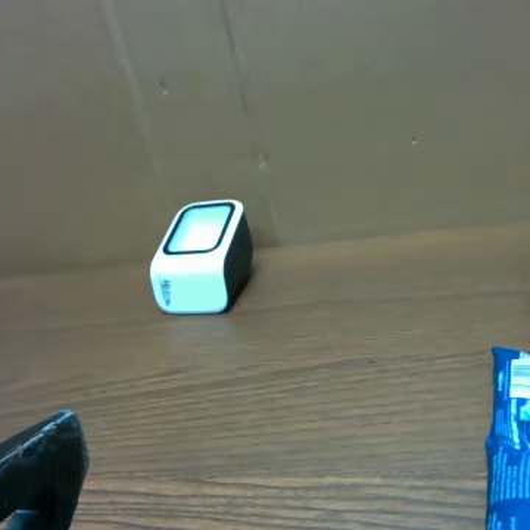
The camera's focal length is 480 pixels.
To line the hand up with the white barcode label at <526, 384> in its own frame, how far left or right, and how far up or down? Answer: 136 mm to the right, 128 mm down
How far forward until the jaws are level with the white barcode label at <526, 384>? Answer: ~176 mm
